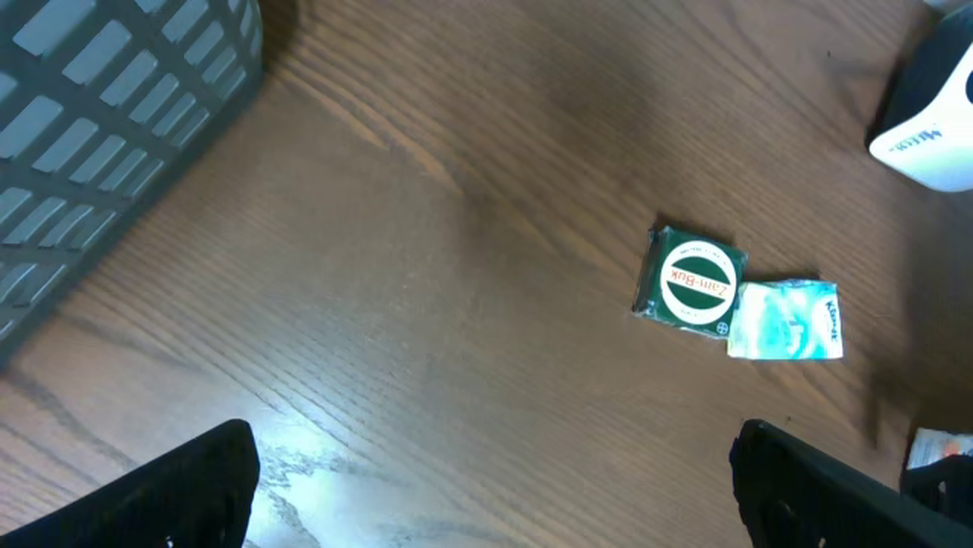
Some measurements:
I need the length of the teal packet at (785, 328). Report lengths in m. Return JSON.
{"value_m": 0.076}
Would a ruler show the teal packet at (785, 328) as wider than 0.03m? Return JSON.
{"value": true}
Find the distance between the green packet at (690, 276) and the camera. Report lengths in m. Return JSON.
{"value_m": 0.331}
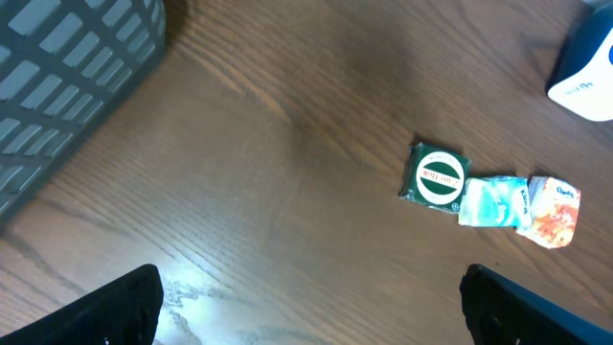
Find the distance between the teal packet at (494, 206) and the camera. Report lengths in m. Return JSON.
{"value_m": 0.332}
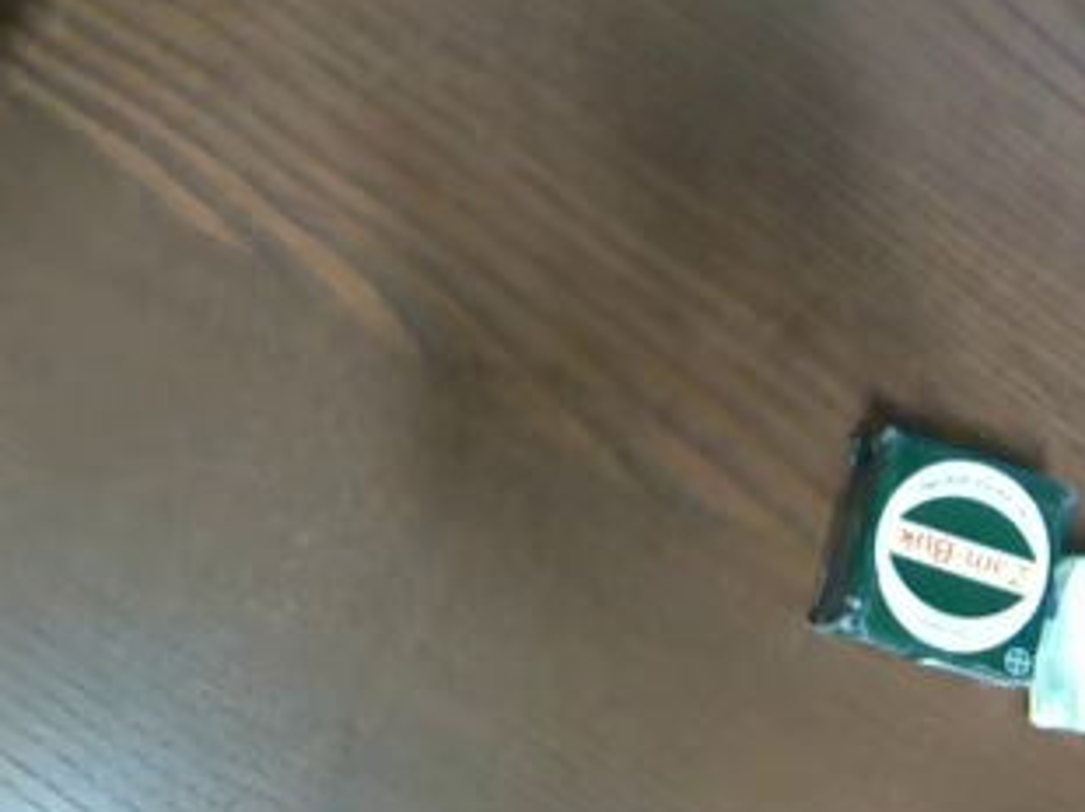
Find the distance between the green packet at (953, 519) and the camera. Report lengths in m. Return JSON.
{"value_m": 0.332}
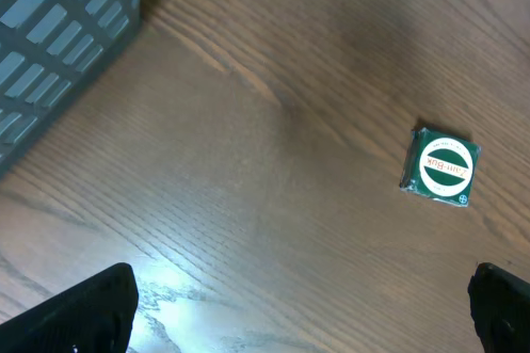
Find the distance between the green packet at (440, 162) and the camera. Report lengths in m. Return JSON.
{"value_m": 0.331}
